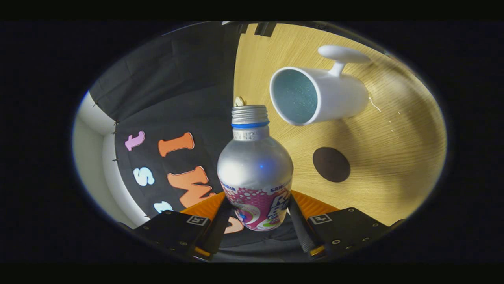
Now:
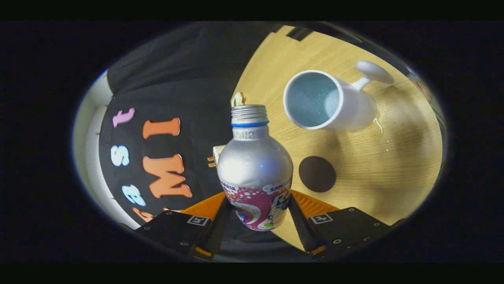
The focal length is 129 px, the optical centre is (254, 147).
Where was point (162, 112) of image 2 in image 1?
[171, 129]
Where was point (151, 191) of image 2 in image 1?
[182, 204]
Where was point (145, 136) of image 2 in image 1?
[162, 155]
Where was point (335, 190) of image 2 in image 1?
[352, 178]
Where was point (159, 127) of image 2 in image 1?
[173, 144]
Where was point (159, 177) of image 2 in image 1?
[186, 190]
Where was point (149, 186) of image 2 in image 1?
[179, 200]
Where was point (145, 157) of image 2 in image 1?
[168, 174]
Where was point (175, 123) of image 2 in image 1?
[188, 137]
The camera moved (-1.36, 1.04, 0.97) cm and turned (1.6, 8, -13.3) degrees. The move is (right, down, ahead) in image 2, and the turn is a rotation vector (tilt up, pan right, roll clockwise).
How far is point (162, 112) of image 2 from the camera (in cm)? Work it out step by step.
Match in image 1: (171, 129)
Lens distortion: too large to triangulate
Estimated depth ≈ 49.6 cm
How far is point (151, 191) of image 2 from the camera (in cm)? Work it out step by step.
Match in image 1: (182, 204)
Lens distortion: too large to triangulate
Estimated depth ≈ 47.7 cm
